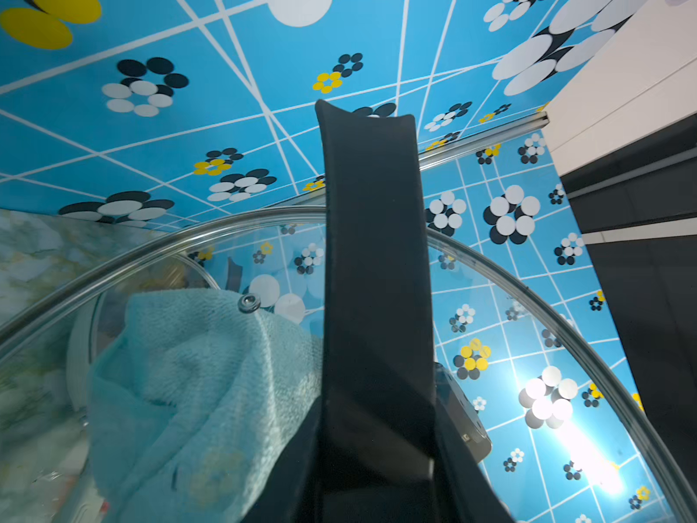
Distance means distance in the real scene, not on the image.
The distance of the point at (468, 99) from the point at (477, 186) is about 0.26 meters.
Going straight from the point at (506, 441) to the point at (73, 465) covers 0.78 meters.
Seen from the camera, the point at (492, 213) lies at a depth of 0.72 meters.
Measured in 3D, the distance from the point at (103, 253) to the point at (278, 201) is 0.35 meters.
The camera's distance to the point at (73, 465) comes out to 0.41 meters.
